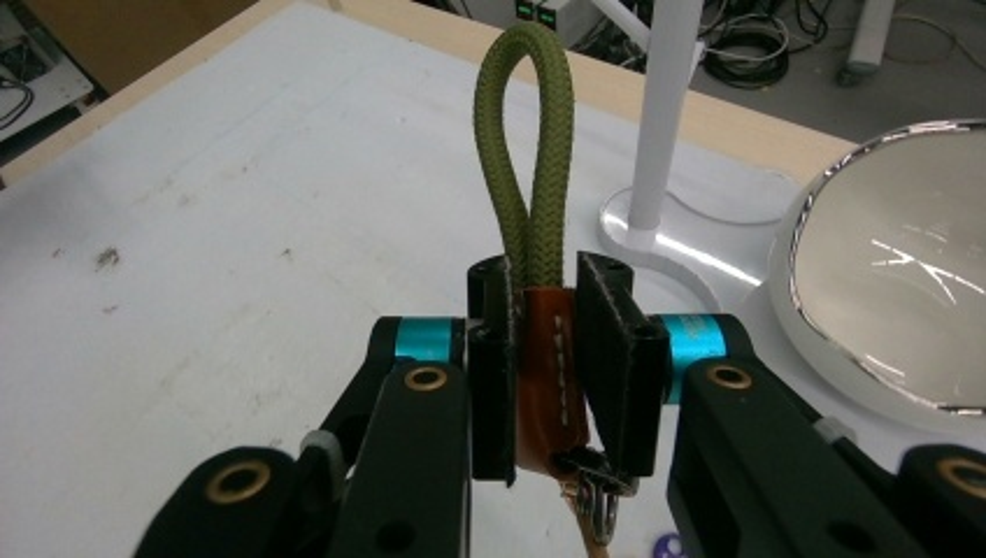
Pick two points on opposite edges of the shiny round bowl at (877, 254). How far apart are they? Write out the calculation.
Actual size ~ 12.0 cm
Edges: (877, 140), (877, 410)
Size in pixels = 410 - 140 = 270 px
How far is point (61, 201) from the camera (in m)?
0.454
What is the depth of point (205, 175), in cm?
44.3
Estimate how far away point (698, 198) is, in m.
0.345
